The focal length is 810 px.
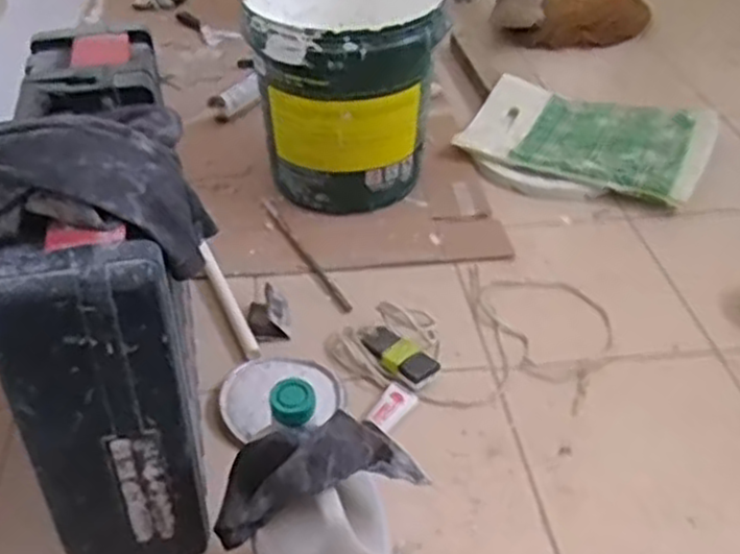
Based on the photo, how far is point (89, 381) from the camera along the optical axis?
26.02 inches

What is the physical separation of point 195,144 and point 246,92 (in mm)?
171

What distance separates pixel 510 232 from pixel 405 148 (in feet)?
0.728

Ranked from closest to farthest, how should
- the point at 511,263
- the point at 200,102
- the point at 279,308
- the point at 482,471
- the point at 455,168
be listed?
1. the point at 482,471
2. the point at 279,308
3. the point at 511,263
4. the point at 455,168
5. the point at 200,102

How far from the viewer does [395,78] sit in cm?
124.4

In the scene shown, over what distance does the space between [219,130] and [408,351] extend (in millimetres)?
720

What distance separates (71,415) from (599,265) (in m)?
0.864

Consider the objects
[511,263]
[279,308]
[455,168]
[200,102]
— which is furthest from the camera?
[200,102]

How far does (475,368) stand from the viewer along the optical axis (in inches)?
43.25

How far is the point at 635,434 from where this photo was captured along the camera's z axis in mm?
1024

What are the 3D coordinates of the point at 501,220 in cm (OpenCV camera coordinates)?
(22.0, -9.5, 138.0)

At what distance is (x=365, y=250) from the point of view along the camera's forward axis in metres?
1.300

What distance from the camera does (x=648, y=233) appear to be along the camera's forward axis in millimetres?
1355

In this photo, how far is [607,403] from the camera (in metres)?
1.061

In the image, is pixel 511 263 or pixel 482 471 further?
pixel 511 263

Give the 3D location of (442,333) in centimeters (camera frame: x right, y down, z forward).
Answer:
(10.0, 7.8, 114.0)

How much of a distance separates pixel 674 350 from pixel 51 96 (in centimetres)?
88.1

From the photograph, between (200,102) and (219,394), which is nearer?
(219,394)

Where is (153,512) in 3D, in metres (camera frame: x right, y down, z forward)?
(-0.209, 0.228, 0.783)

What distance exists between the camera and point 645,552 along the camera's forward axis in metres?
0.900

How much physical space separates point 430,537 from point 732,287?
25.63 inches

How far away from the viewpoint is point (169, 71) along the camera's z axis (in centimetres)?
175.0

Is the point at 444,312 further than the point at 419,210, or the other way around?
the point at 419,210
